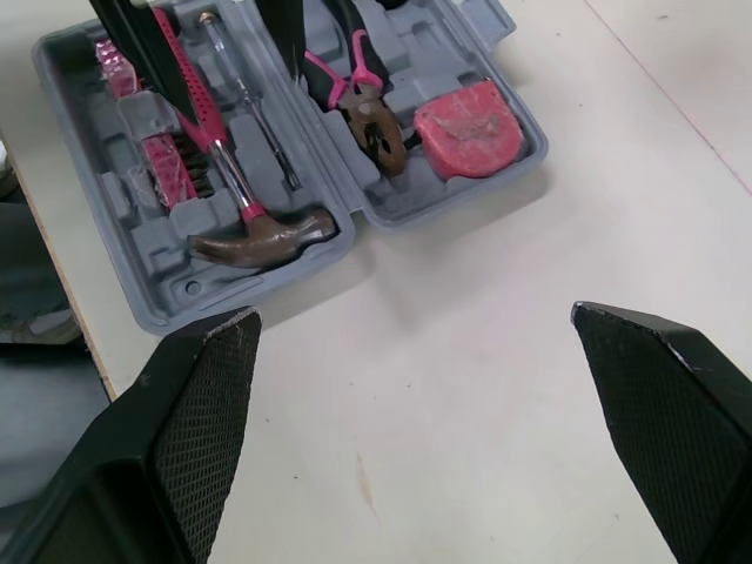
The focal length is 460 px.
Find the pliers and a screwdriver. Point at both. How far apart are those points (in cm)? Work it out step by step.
Pliers: pixel (374, 123), depth ≈ 26.9 cm
Screwdriver: pixel (209, 20), depth ≈ 28.3 cm
Offset in the image plane ≈ 12.5 cm
Depth offset = 28.3 − 26.9 = 1.4 cm
Straight-line distance = √(offset in the image plane² + depth offset²) = √(12.5² + 1.4²) = 12.6 cm
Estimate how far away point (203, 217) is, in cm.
24.5
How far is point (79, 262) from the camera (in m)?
0.248
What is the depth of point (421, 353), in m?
0.248
